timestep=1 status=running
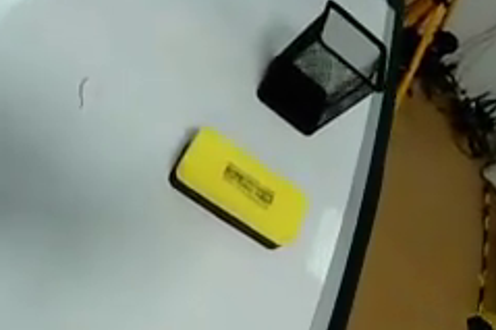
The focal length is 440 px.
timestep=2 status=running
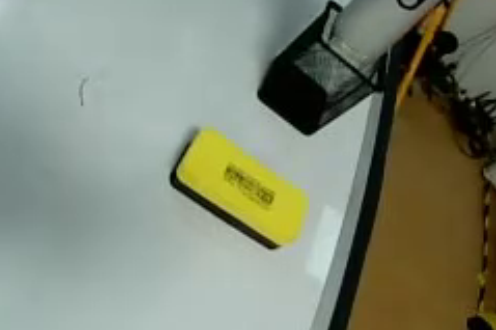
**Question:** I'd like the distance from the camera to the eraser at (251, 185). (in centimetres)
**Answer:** 34.0 centimetres

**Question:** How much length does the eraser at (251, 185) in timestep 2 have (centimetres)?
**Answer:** 11.6 centimetres

